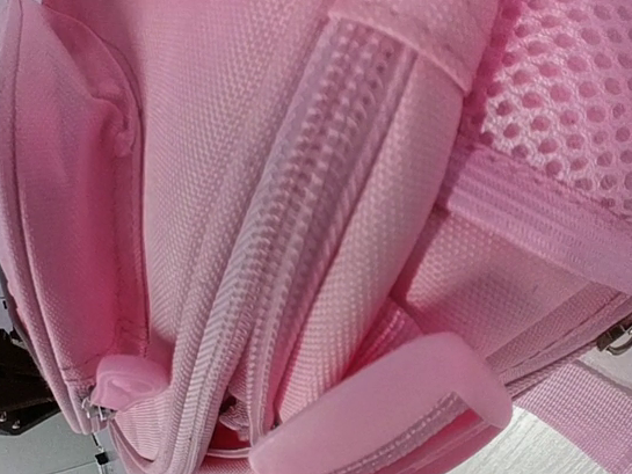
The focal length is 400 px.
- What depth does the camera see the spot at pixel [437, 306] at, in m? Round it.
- About 0.06 meters
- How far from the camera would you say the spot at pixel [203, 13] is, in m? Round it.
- About 0.05 meters
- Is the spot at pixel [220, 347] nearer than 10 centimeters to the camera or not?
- Yes
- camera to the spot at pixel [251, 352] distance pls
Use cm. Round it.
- About 6 centimeters
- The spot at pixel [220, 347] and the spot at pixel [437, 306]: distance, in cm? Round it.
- About 4 centimeters
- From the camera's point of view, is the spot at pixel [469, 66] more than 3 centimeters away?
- Yes
